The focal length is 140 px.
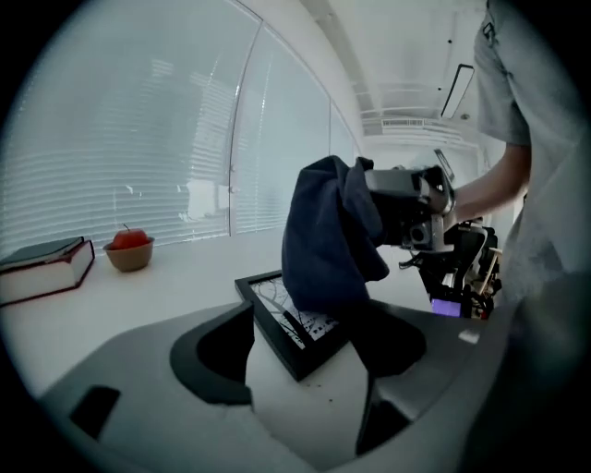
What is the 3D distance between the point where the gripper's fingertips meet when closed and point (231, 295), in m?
0.13

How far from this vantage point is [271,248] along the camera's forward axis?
0.43 m

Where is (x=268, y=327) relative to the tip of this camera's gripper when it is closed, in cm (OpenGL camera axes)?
(-3.7, -3.4, -0.7)

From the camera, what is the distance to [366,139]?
2786 millimetres

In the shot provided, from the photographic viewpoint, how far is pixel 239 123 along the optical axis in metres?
0.55

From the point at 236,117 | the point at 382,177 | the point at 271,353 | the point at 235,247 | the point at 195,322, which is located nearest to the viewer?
the point at 195,322

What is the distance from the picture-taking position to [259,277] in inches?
8.09

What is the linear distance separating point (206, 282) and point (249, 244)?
262mm

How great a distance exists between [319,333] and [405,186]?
17.5 cm

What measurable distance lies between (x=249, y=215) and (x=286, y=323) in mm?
660

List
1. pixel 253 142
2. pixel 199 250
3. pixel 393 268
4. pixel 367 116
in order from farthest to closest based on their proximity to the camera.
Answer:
pixel 367 116 > pixel 253 142 > pixel 199 250 > pixel 393 268

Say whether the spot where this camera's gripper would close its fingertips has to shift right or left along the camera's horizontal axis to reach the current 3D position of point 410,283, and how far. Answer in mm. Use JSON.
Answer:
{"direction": "right", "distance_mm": 215}

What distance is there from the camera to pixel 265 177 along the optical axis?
75.0cm

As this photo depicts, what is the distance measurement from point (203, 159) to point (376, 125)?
370.4 cm

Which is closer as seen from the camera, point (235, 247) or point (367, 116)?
point (235, 247)

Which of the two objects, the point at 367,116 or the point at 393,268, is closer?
the point at 393,268

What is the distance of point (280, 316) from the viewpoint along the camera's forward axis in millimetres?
135

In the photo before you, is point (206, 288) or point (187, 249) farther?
point (187, 249)

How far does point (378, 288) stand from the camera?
0.698 ft

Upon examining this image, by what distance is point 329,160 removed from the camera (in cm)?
13.6

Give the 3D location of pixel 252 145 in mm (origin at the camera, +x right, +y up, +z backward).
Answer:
(-241, 476, -637)

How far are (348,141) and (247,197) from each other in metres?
1.98

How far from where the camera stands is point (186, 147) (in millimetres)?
398

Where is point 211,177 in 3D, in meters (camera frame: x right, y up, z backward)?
(-0.369, 0.248, -0.514)

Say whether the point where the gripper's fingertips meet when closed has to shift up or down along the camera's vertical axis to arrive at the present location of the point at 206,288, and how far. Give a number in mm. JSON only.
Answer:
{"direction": "down", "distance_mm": 28}

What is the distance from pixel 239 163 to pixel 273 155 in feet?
0.83

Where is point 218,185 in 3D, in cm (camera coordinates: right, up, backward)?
(-35.2, 22.3, -54.3)
